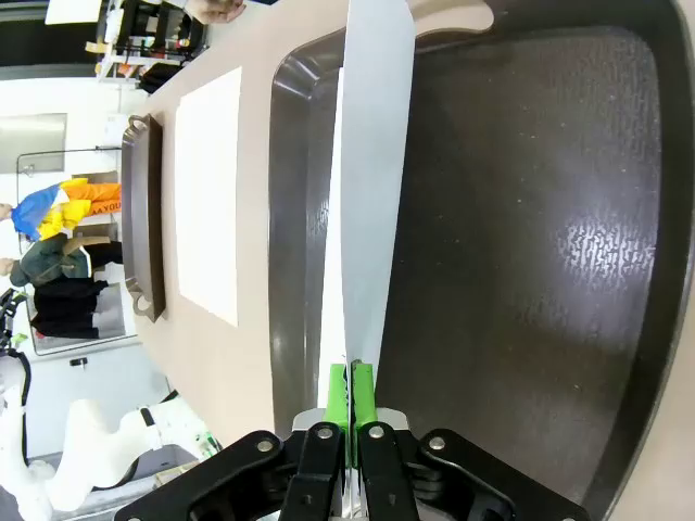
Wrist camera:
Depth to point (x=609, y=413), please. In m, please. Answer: 0.150
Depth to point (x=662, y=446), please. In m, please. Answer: 0.115
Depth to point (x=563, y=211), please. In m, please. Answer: 0.165
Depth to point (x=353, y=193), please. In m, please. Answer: 0.131
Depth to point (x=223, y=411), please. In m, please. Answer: 0.537
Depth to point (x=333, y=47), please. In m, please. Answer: 0.242
